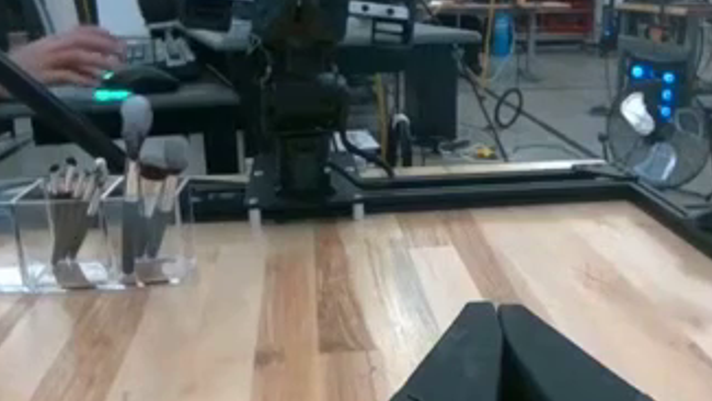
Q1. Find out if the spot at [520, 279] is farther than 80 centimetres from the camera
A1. no

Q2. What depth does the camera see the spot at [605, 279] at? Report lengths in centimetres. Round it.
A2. It's 59 centimetres away.

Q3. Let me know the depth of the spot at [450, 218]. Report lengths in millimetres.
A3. Looks like 741 millimetres.

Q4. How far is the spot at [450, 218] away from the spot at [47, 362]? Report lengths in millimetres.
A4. Best guess: 402 millimetres.

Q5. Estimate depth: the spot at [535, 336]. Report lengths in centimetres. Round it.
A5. Maybe 9 centimetres.

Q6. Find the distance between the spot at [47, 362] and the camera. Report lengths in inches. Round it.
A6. Depth: 19 inches.

